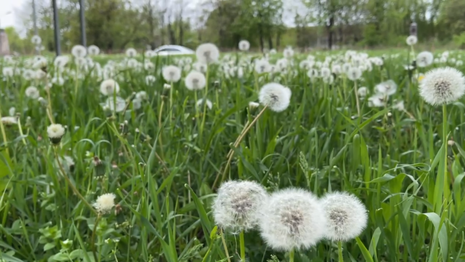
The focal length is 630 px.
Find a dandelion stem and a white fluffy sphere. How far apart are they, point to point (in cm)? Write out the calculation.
Dandelion stem: pixel (240, 140), depth: about 75.0 cm
White fluffy sphere: pixel (292, 220), depth: about 51.3 cm
Gap across the image: about 7.3 cm
Depth gap = 75.0 - 51.3 = 23.7 cm
Distance = sqrt(gap across the image^2 + depth gap^2) = sqrt(7.3^2 + 23.7^2) = 24.8 cm
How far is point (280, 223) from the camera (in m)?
0.513
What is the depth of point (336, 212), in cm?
52.9
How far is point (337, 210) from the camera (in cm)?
53.1
